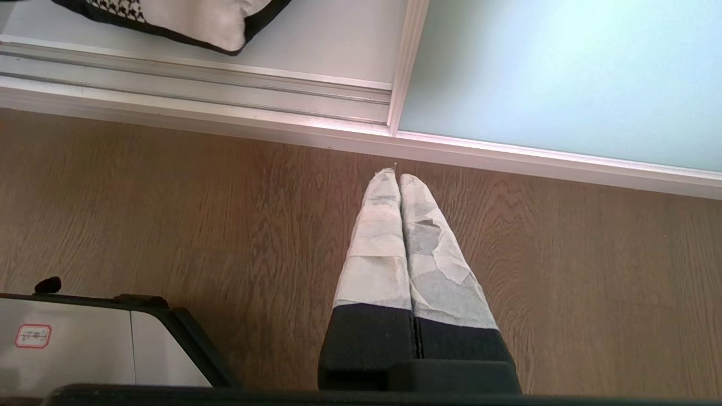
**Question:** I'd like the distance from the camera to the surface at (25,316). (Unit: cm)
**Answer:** Roughly 38.4cm

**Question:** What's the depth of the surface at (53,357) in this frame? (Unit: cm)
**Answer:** Roughly 37.8cm

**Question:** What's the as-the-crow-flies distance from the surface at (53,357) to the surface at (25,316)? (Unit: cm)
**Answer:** Roughly 5.5cm

